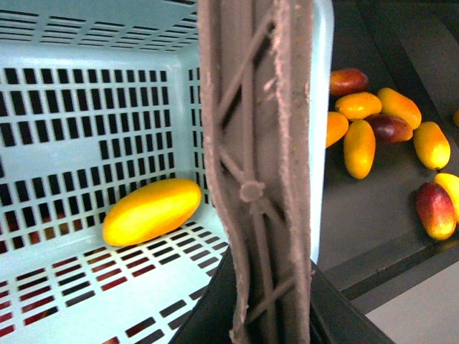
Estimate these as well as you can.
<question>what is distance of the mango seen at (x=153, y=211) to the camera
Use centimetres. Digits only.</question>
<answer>30.3</answer>
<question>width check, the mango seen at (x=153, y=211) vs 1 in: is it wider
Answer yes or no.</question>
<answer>yes</answer>
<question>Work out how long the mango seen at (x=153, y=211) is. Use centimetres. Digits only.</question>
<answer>11.4</answer>
